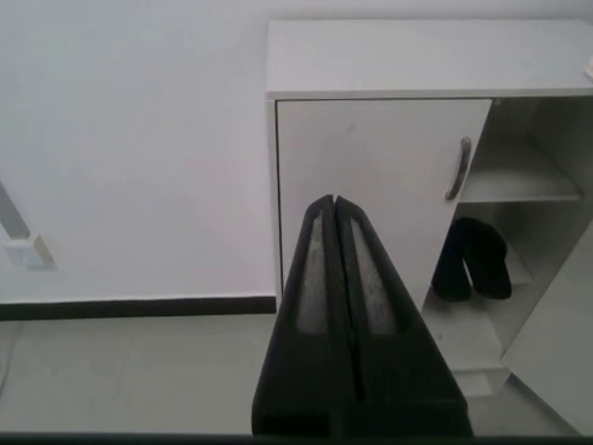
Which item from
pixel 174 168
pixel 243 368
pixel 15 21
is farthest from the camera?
pixel 243 368

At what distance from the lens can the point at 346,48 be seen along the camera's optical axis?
0.47 meters

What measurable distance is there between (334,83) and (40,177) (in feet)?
2.00

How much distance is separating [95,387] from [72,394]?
0.161 feet

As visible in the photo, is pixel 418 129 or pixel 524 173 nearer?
pixel 418 129

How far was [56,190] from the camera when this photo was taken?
0.76 meters

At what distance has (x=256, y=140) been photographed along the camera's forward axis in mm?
705

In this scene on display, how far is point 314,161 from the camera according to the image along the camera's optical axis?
431mm

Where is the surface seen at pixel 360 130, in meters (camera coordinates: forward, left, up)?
(0.412, -0.065, 0.094)

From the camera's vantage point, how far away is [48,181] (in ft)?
2.44

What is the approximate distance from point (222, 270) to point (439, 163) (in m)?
0.60

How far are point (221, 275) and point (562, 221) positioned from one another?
67.4cm

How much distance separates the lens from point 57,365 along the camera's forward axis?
92.8 centimetres

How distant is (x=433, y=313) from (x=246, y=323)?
0.44 meters

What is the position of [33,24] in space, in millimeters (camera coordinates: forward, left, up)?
(572, 369, 278)

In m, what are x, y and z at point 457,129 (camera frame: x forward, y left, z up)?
(0.421, -0.168, 0.097)

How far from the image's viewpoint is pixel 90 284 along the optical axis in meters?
0.94

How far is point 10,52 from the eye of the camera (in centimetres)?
59.4

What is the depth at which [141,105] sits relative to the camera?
0.66 m

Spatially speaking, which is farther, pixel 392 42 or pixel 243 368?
pixel 243 368

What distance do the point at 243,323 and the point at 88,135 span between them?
0.55 m

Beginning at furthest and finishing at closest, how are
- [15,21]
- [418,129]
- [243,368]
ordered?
[243,368]
[15,21]
[418,129]

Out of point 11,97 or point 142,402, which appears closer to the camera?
point 11,97
